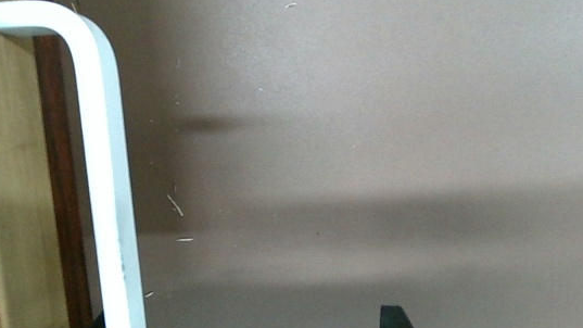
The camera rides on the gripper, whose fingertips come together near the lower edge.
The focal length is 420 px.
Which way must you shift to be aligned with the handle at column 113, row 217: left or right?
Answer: left
